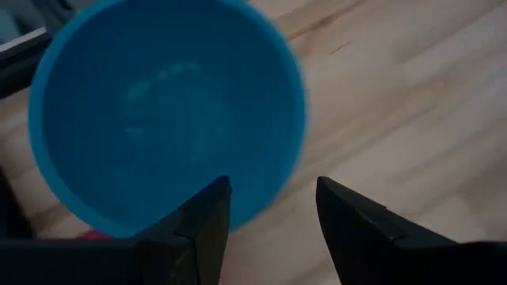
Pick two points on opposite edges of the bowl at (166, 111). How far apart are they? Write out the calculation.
Real span ~ 14.9 cm
Opposite edges: (28, 118), (304, 118)
Span in pixels = 304 - 28 = 276 px
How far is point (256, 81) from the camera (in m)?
0.176
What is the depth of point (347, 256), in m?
0.080
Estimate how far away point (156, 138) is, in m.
0.191
